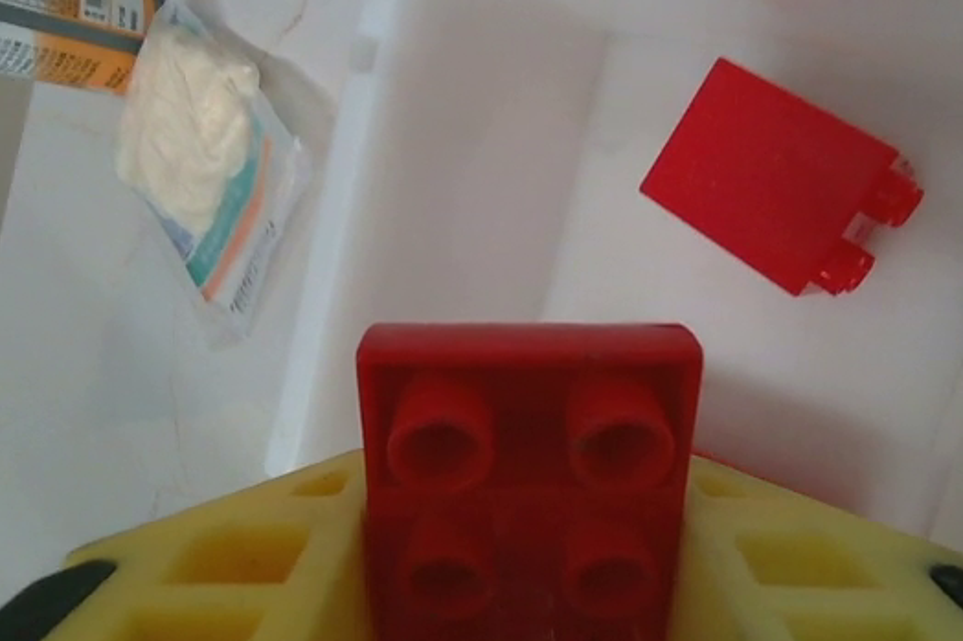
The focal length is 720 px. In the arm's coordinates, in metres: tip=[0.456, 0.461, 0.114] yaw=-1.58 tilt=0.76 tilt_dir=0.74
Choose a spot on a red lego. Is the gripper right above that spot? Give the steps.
Red lego: pixel (528, 447)
Spot straight below the gripper: (521, 485)
Gap right in the image ≈ 0.013 m
Gap up in the image ≈ 0.010 m
Image right, in the arm's axes = (cos(yaw), sin(yaw)) = (cos(-1.58), sin(-1.58)) = (-0.009, -1.000)
Image up, in the arm's axes = (-sin(yaw), cos(yaw)) = (1.000, -0.009)
Move = gap right · image right + gap up · image up = 0.013 · (-0.009, -1.000) + 0.010 · (1.000, -0.009) = (0.010, -0.013) m
Goal = tip + move = (0.456, 0.461) + (0.010, -0.013) = (0.466, 0.448) m
Length of the move = √(0.010² + (-0.013)²) = 0.016 m
Lined up (within 0.02 m)? 0.016 < 0.02, so yes
